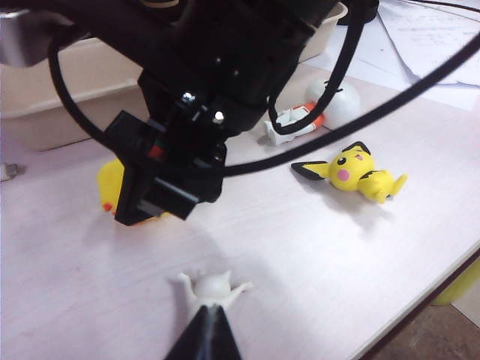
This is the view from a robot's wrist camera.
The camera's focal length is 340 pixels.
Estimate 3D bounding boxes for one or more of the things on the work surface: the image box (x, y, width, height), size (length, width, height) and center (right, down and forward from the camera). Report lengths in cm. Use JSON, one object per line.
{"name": "small white figurine", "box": [178, 270, 75, 50], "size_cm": [3.7, 2.1, 1.7], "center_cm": [-1.3, 6.2, 18.8]}

